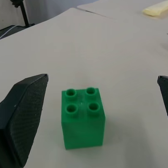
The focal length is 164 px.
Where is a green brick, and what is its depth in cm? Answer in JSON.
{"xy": [83, 116], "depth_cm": 11.6}
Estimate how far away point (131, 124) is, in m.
0.149
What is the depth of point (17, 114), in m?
0.062
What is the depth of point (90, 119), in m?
0.114
